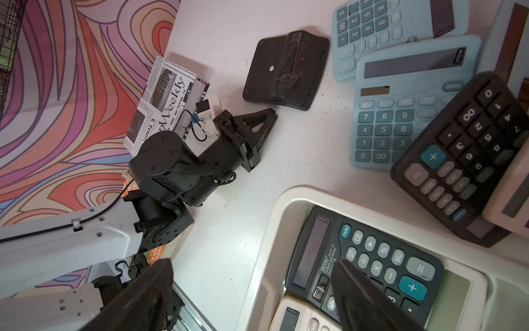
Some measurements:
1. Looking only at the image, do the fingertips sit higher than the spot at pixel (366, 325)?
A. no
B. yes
B. yes
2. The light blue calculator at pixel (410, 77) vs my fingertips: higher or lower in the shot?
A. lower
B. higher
B. higher
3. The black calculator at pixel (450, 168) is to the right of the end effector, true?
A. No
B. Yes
B. Yes
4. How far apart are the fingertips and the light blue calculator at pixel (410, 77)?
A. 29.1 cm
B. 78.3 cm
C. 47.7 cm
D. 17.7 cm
A. 29.1 cm
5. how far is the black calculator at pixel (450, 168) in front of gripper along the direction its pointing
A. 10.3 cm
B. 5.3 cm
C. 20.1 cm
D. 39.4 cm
A. 10.3 cm
